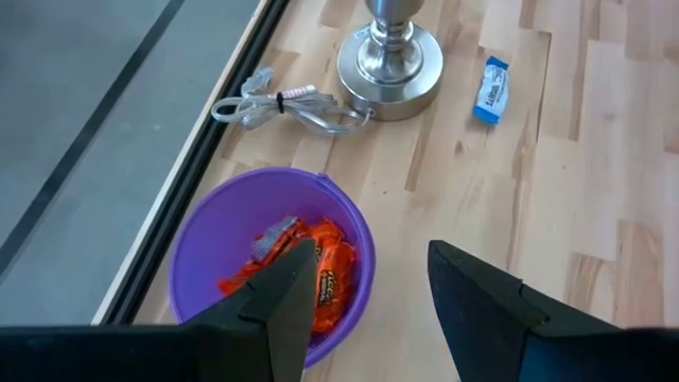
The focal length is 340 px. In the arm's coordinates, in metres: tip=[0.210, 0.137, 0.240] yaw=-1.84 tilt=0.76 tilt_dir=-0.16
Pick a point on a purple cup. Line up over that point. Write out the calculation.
Purple cup: pixel (213, 244)
Going straight down, the gripper lands at: (379, 312)
Error right in the picture ~ -0.137 m
Error up in the picture ~ 0.048 m
Picture right, in the arm's axes = (cos(yaw), sin(yaw)) = (cos(-1.84), sin(-1.84)) = (-0.266, -0.964)
Picture up, in the arm's axes = (-sin(yaw), cos(yaw)) = (0.964, -0.266)
Move = error right * picture right + error up * picture up = -0.137 * (-0.266, -0.964) + 0.048 * (0.964, -0.266) = (0.083, 0.119) m
New position = tip + move = (0.210, 0.137) + (0.083, 0.119) = (0.293, 0.256) m
Length of the move = sqrt(0.083**2 + 0.119**2) = 0.145 m
Lined up before moving (within 0.02 m)? 0.145 >= 0.02, so no
